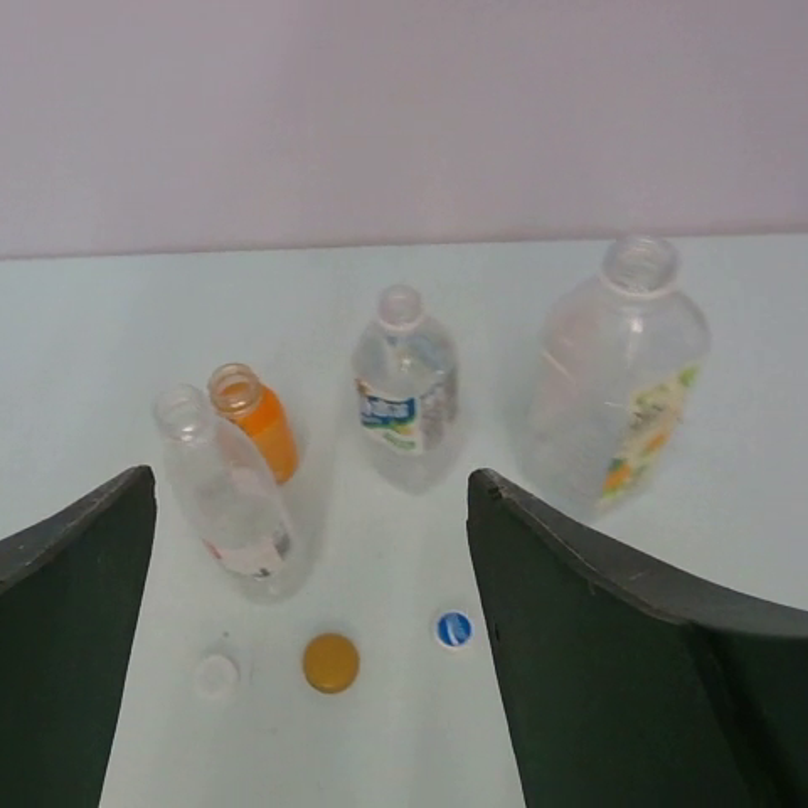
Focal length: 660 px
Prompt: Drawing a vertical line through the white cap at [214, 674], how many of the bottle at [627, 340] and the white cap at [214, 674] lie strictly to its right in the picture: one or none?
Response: One.

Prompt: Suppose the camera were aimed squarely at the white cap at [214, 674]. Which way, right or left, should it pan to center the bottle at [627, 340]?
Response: Right.

